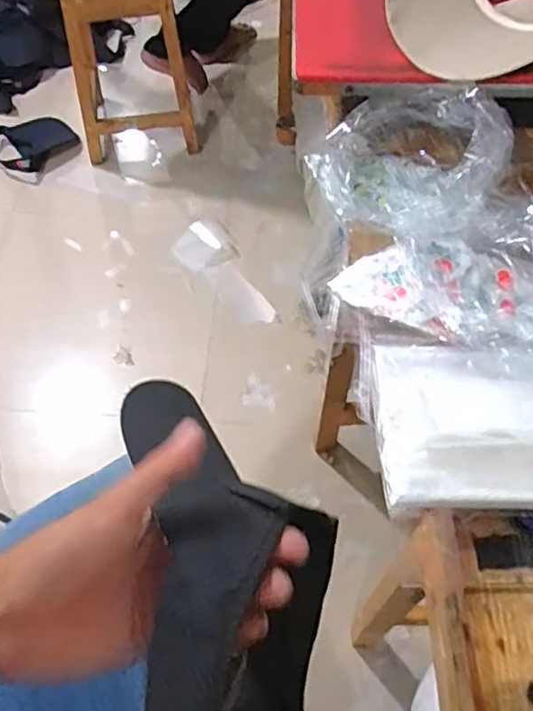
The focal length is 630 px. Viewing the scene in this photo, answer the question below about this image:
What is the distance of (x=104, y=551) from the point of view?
0.312 meters

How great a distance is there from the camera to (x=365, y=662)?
3.823ft

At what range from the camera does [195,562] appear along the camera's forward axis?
31.9 centimetres

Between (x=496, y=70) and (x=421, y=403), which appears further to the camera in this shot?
(x=496, y=70)

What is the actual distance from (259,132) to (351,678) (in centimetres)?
154.8

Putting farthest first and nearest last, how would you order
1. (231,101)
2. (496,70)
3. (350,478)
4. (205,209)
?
(231,101), (205,209), (350,478), (496,70)

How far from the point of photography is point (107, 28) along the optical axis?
6.774 feet

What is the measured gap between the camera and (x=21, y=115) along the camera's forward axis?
190.6cm

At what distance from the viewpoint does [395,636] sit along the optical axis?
1160mm

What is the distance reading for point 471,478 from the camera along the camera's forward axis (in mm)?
498

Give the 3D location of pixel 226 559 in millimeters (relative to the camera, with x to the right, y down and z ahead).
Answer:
(-20, 101, 320)

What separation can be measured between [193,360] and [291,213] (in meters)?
0.469

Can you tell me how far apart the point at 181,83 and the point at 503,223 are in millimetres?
1545

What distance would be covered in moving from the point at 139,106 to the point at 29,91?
383 mm

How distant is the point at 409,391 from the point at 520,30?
41.8 centimetres

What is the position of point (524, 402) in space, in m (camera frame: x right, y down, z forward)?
(0.215, 0.038, 0.539)

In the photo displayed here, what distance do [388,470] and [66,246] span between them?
1.453 m

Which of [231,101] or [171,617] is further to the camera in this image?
[231,101]

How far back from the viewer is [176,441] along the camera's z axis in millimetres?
338

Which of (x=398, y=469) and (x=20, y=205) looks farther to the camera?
(x=20, y=205)

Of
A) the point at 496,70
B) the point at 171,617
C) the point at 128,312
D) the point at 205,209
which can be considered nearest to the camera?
the point at 171,617

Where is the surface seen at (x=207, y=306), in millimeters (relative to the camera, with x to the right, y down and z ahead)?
(-150, -127, 1585)

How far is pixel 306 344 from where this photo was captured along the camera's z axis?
1438 mm
